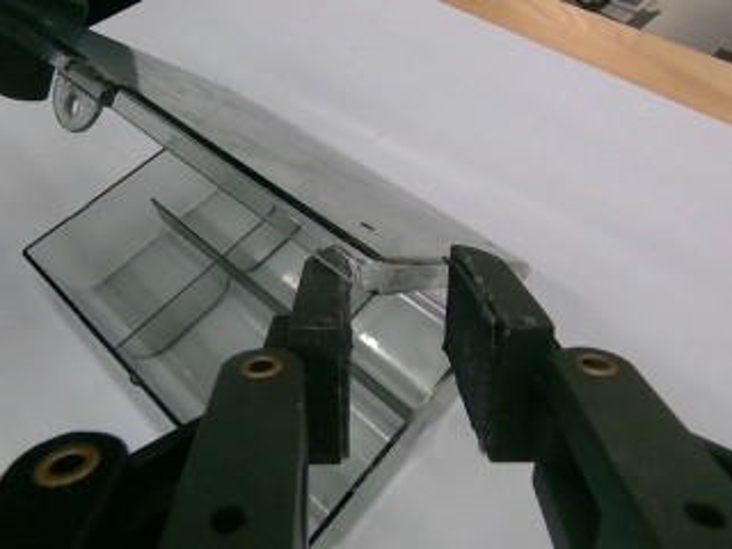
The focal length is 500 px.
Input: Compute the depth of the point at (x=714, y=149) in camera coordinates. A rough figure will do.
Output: ~28 cm
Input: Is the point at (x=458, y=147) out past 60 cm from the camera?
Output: no
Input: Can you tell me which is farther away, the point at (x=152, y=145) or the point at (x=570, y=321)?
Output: the point at (x=152, y=145)
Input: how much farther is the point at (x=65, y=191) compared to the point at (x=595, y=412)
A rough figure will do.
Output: ~25 cm
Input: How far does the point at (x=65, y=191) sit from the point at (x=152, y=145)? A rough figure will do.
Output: ~6 cm
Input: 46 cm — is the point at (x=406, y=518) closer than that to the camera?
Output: yes
